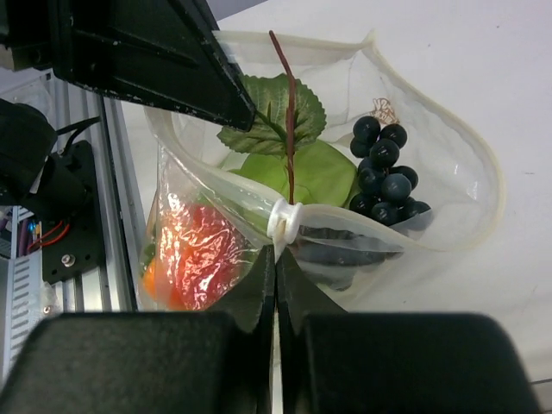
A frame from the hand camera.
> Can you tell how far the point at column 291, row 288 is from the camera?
Measured from the camera, the point at column 291, row 288 is 3.7 inches away.
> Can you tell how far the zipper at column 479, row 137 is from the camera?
Measured from the camera, the zipper at column 479, row 137 is 14.3 inches away.
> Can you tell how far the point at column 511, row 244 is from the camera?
Measured from the camera, the point at column 511, row 244 is 12.2 inches away.
